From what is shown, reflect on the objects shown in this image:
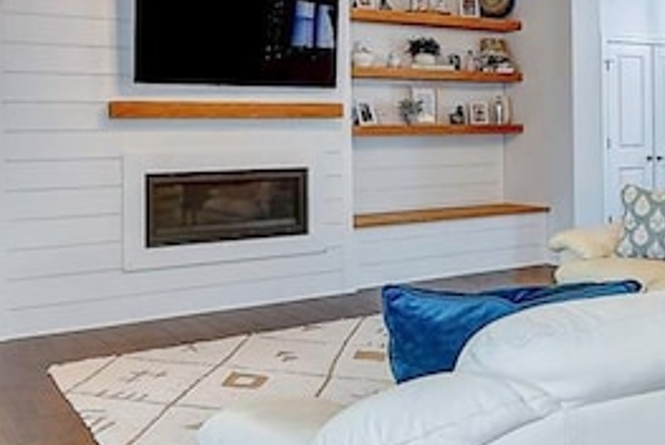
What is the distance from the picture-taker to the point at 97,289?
5791mm

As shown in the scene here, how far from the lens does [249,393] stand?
164 inches

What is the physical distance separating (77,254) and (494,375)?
4655mm

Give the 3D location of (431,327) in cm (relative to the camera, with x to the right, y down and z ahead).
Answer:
(21, 21, 179)

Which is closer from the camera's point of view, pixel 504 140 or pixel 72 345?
pixel 72 345

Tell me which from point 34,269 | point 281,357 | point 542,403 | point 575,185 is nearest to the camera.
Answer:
point 542,403

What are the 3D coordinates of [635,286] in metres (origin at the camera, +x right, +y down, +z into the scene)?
(0.66, 0.14, 1.80)

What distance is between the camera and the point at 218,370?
15.1ft

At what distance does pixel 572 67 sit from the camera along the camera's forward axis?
682 cm

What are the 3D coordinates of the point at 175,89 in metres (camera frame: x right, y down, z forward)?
(-0.98, -0.88, 5.88)

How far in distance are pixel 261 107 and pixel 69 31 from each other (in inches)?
49.3

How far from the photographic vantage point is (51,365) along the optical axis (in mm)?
4928

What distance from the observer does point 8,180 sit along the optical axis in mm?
5499

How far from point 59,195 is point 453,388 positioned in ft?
15.1

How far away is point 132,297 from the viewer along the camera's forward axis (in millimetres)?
5888

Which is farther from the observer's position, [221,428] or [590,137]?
[590,137]

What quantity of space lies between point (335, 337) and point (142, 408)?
1.34 meters

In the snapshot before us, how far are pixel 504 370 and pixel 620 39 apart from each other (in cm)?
650

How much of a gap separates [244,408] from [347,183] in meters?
4.60

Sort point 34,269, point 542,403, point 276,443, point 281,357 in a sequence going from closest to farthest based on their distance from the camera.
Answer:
point 542,403 < point 276,443 < point 281,357 < point 34,269

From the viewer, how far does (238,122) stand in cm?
610

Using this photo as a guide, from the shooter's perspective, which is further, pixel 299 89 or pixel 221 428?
pixel 299 89

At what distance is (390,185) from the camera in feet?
23.7
